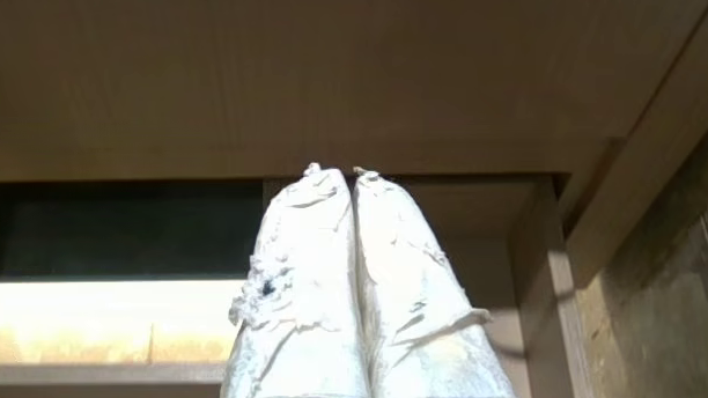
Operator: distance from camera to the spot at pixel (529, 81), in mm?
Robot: About 567 mm from the camera.
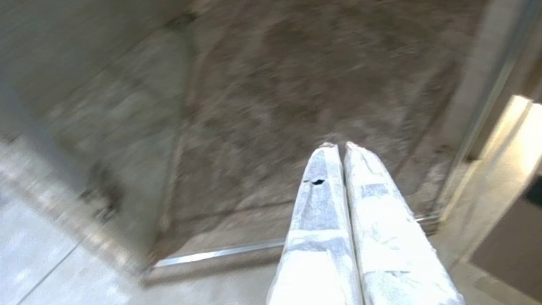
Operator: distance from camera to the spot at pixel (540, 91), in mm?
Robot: About 746 mm from the camera.
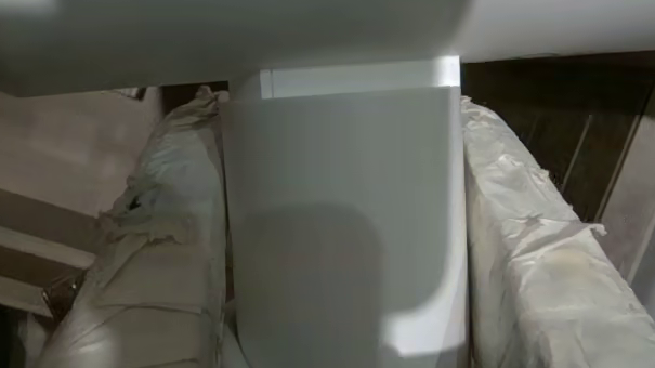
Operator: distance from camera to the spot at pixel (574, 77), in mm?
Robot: About 632 mm from the camera.
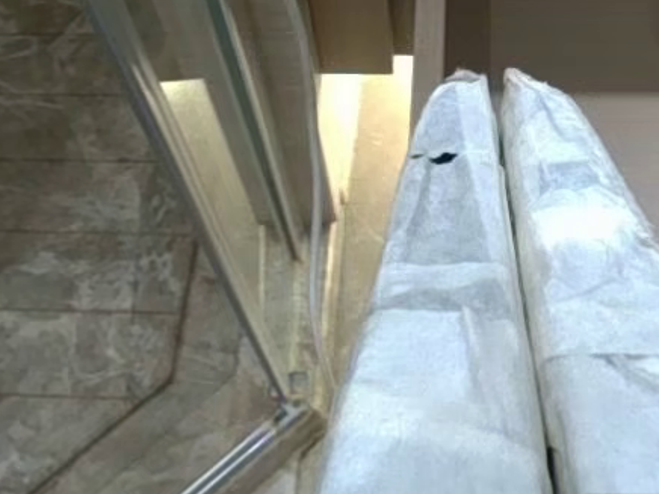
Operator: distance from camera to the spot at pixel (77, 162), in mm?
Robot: About 993 mm from the camera.
